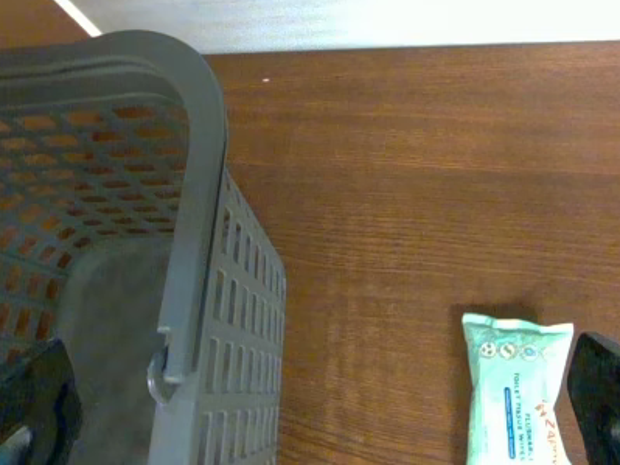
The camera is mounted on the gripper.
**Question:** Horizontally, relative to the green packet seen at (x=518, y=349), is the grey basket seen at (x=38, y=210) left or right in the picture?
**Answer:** Left.

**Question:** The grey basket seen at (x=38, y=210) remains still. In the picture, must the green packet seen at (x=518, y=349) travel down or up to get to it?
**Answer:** Up.

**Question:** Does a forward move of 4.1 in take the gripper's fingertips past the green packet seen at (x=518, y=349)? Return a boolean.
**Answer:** False

